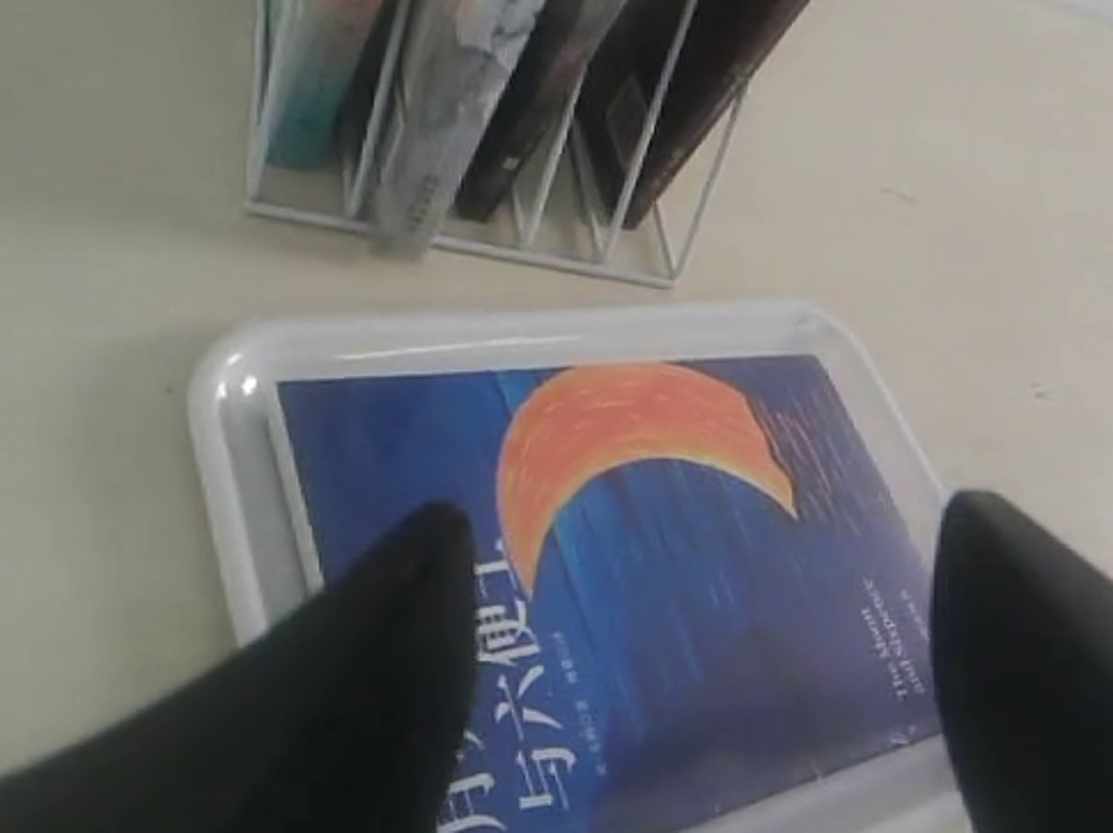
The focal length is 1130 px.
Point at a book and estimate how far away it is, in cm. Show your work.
Position in the image: (703, 579)
Endpoints: (556, 368), (696, 829)
Size in the image = sqrt((696 - 556)**2 + (829 - 368)**2) = 482 px
True size ~ 14.9 cm
Distance from the camera = focal length * true size / size in the image = 1130 * 14.9 / 482 = 34.9 cm
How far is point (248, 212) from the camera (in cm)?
37.0
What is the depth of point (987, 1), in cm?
79.8
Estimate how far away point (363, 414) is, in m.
0.332
